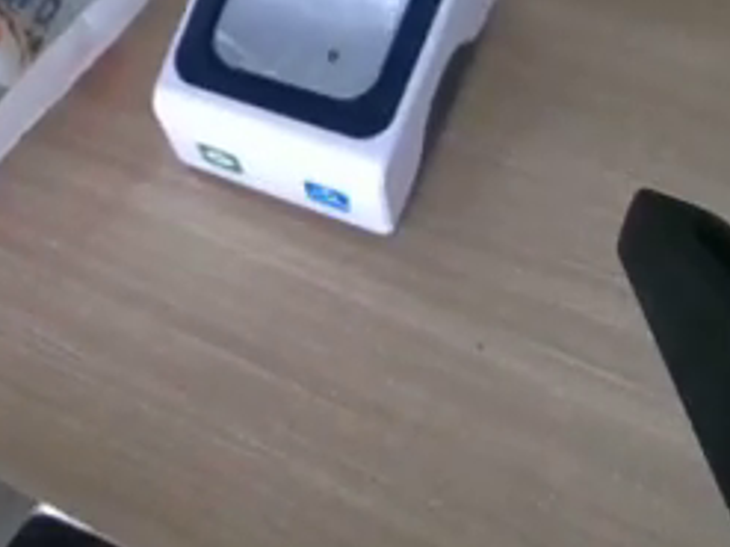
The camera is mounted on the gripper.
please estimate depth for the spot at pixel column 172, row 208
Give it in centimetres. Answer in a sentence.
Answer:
I'd say 39.9 cm.
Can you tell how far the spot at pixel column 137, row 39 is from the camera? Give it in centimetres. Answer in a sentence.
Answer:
I'd estimate 42.0 cm.
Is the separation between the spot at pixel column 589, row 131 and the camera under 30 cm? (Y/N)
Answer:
N
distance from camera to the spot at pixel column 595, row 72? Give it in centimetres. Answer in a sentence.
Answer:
The spot at pixel column 595, row 72 sits about 39.3 cm away.
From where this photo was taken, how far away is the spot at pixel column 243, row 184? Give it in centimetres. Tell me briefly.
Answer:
Roughly 38.7 cm from the viewpoint.
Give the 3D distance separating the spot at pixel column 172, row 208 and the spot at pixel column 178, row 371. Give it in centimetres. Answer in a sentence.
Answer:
I'd say 7.0 cm.
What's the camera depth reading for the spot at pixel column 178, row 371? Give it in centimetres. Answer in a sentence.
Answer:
The spot at pixel column 178, row 371 sits about 38.0 cm away.
